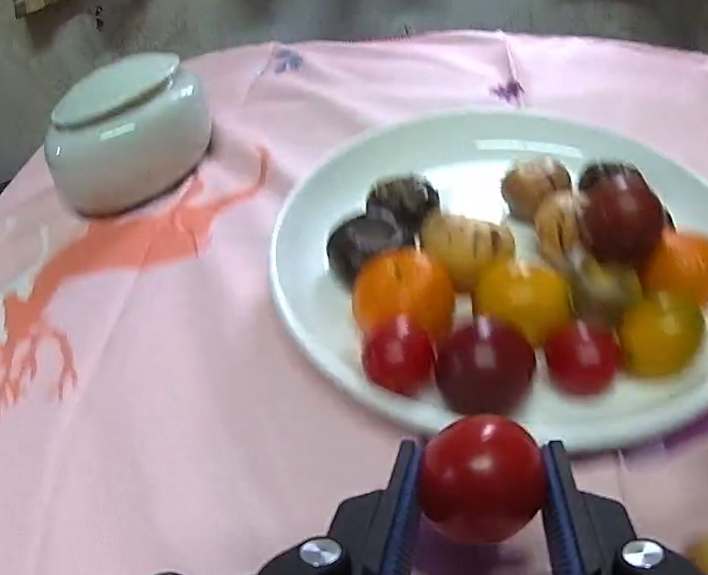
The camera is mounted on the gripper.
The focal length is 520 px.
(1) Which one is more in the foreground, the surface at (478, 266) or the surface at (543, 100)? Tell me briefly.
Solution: Looks like the surface at (478, 266).
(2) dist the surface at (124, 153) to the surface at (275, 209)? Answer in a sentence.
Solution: The distance is about 4.8 inches.
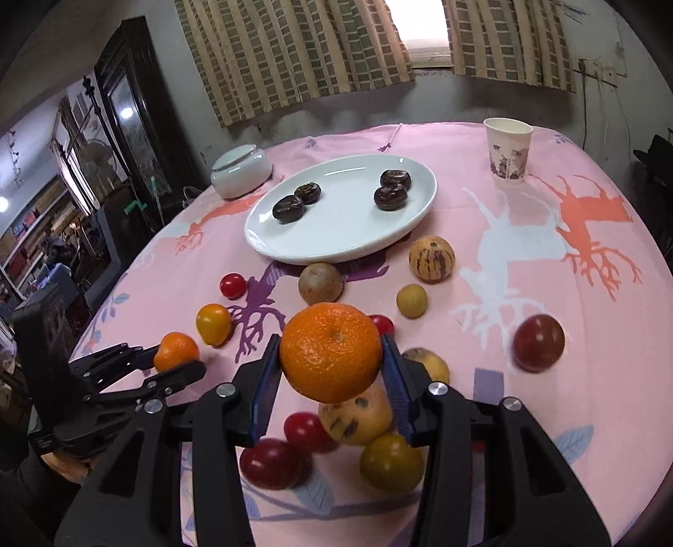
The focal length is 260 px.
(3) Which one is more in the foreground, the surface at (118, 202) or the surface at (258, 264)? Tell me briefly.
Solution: Looks like the surface at (258, 264).
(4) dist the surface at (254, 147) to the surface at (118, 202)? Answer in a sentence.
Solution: The distance is about 64.3 inches.
